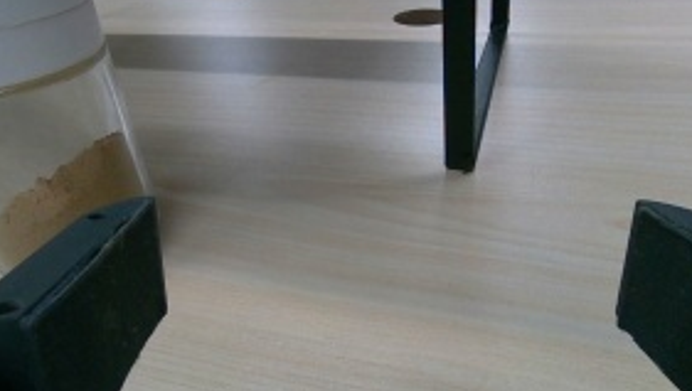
So how far away from us is the point at 626,197 in this picture? I need it in centimeters.
Depth: 27.5 cm.
So how far away from us is the point at 685,77 in this picture? I need it in centimeters.
Depth: 39.2 cm.
So how far away from us is the point at 205,87 in this picture? I need it in centimeters.
Depth: 44.6 cm.
